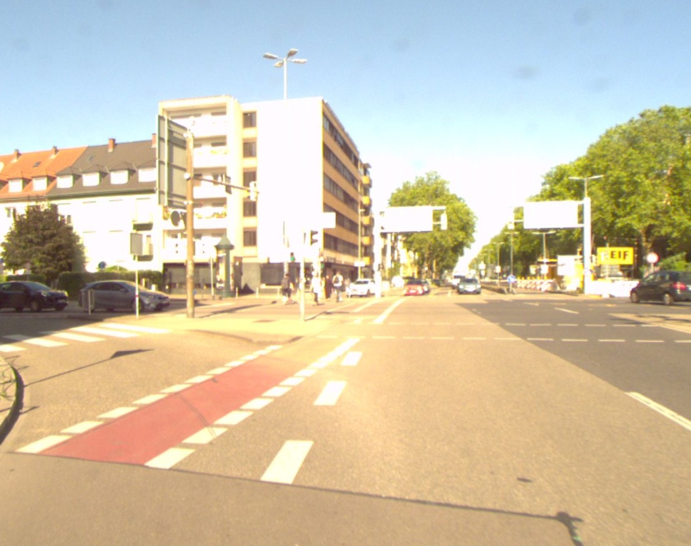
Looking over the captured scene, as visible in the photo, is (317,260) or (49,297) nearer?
(49,297)

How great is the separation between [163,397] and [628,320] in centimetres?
1730

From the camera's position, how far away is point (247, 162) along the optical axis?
53.8m

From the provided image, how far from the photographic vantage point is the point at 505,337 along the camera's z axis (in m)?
14.9

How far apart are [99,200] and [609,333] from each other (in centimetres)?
5069

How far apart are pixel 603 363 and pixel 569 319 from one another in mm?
10526

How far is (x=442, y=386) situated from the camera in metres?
8.62

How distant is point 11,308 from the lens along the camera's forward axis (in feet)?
85.9

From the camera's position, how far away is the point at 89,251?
54649 mm

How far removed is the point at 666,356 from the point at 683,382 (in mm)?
2858

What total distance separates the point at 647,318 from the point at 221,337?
15.1 m

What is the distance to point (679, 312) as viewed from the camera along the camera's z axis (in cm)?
2401

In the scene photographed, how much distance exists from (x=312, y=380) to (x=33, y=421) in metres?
4.16

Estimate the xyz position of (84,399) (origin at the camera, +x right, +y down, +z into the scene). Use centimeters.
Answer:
(-382, 182, 783)

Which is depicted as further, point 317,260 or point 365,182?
point 365,182

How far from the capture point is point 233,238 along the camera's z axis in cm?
5099

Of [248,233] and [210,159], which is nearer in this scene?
[210,159]

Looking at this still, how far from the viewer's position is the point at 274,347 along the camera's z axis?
1238 centimetres

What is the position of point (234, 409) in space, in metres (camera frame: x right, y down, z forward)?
(-1.46, 1.73, 7.05)

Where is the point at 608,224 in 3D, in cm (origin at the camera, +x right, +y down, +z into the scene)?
(3360, -624, 7813)

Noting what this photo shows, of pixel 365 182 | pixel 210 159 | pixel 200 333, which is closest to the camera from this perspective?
pixel 200 333

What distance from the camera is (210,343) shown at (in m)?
13.6

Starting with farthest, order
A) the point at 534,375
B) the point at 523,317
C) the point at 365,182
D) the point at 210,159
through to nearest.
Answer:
the point at 365,182
the point at 210,159
the point at 523,317
the point at 534,375
